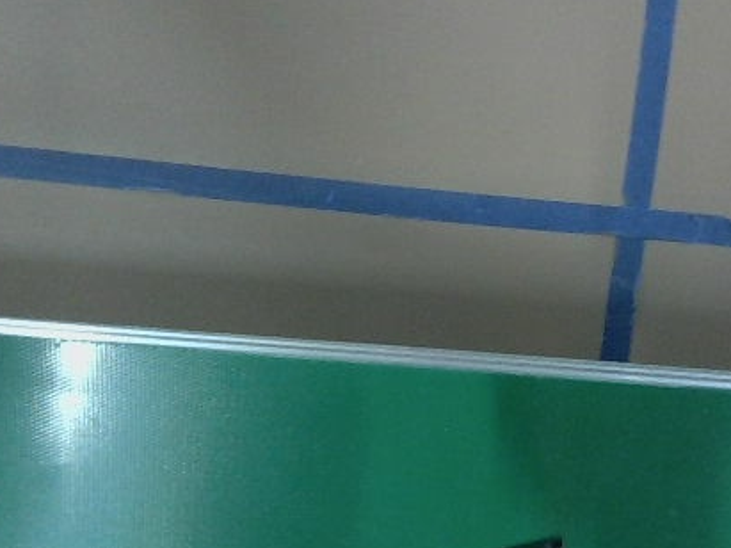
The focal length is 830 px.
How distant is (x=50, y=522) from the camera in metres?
0.210

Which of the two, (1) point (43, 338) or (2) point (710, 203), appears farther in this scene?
(2) point (710, 203)

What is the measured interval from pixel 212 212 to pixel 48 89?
0.063 metres

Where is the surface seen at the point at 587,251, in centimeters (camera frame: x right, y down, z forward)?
(7.3, -0.7, 27.0)

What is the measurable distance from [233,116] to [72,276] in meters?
0.074

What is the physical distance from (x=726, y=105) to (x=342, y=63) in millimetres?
125

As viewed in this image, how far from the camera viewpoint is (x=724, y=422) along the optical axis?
0.662 ft

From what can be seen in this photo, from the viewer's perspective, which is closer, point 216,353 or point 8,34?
point 216,353

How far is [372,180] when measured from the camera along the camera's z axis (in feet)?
0.892

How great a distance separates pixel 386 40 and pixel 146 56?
7.6 centimetres

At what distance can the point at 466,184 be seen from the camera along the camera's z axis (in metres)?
0.271

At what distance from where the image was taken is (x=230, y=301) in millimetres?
276

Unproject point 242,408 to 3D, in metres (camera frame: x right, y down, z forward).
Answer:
(-0.030, 0.034, 0.207)

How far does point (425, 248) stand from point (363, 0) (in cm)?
8.0

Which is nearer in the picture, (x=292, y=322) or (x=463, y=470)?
(x=463, y=470)

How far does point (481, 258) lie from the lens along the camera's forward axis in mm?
271

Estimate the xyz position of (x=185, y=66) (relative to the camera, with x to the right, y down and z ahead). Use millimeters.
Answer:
(-56, -65, 273)

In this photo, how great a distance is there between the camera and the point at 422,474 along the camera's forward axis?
20.6 centimetres

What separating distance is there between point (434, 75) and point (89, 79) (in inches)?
4.29

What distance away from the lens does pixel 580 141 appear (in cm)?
26.8

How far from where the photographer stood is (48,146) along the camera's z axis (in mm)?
275
